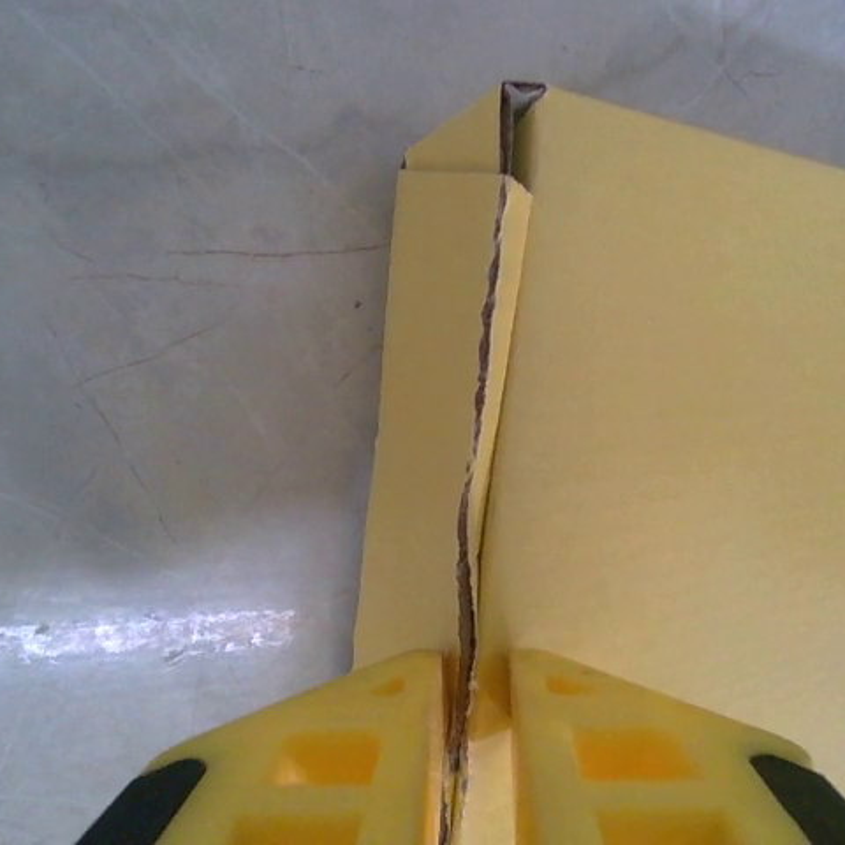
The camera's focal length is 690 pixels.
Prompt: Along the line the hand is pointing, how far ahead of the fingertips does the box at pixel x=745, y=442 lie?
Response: 24 millimeters.

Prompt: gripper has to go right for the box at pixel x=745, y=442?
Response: Yes.

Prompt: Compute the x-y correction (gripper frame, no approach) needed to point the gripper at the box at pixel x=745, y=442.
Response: Right by 41 millimeters, up by 24 millimeters.

